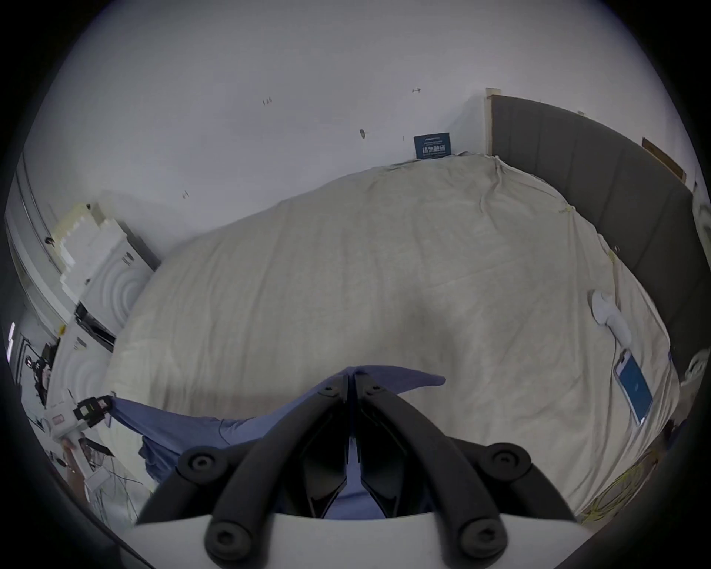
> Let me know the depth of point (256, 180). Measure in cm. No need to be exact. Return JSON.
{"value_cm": 86}
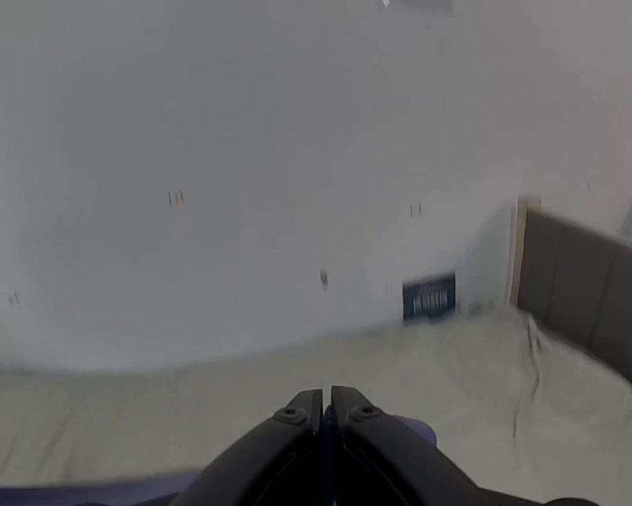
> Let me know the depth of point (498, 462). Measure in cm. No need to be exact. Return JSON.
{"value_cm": 45}
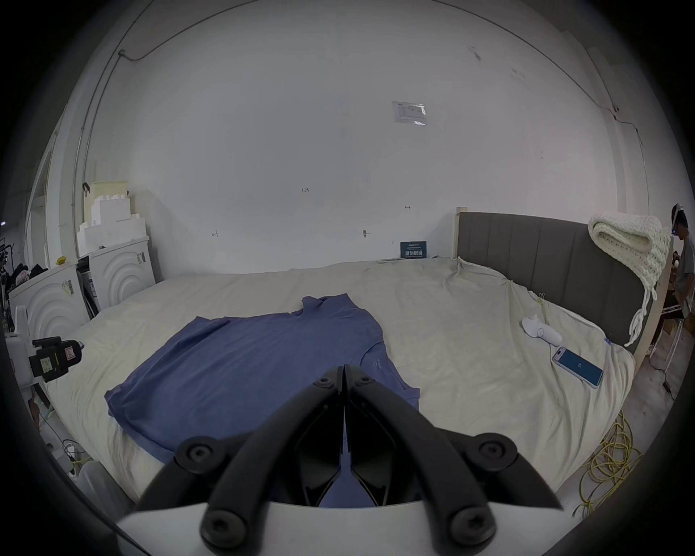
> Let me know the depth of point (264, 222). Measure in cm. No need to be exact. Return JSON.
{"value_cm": 116}
